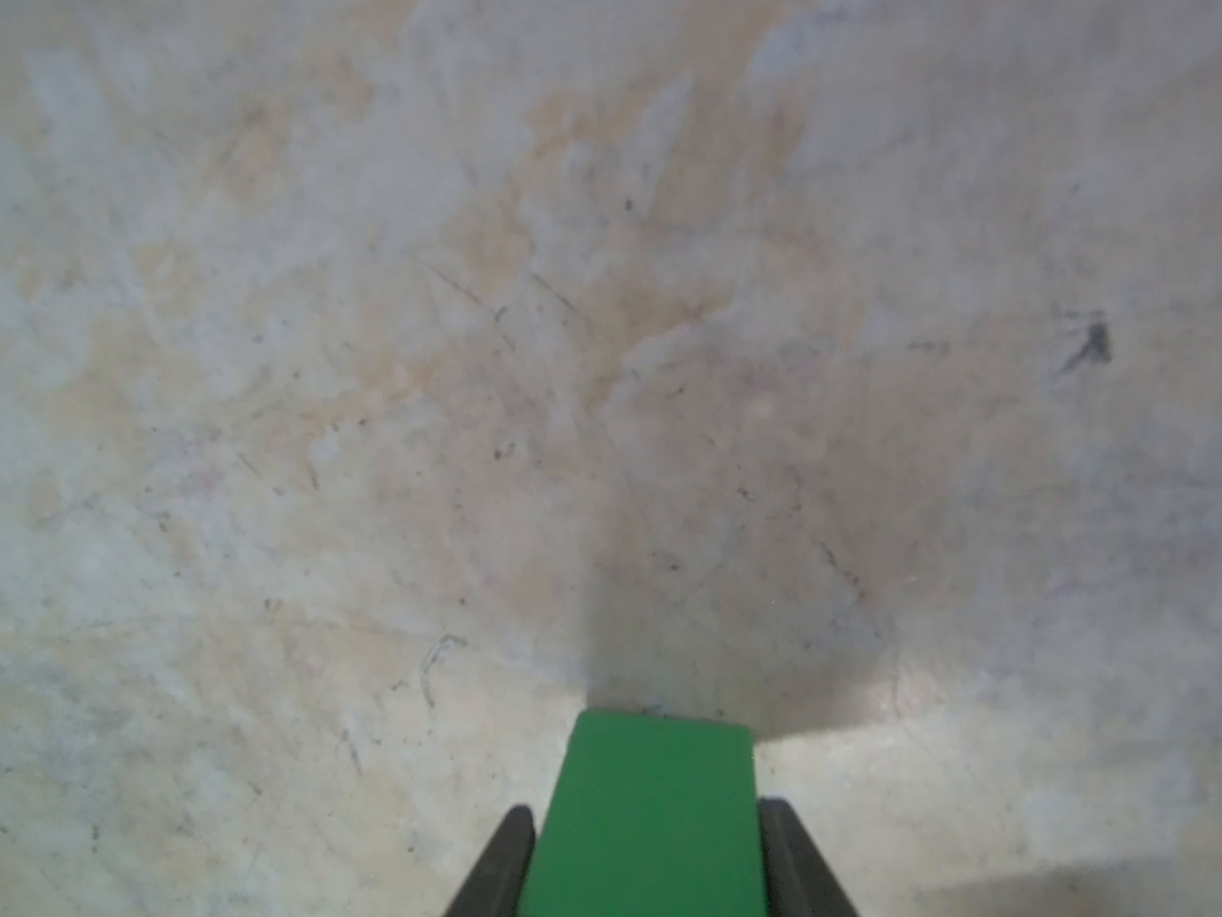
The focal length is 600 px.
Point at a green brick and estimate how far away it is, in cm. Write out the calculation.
Pixel: (642, 889)
Endpoints: (538, 841), (759, 841)
Apparent span = 759 − 538 = 221 px
True span ≈ 3.0 cm
Distance = focal length × true span ÷ apparent span = 600 × 3.0 ÷ 221 = 8.1 cm
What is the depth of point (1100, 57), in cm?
7.3
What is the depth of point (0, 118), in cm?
10.1
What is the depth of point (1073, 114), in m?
0.075
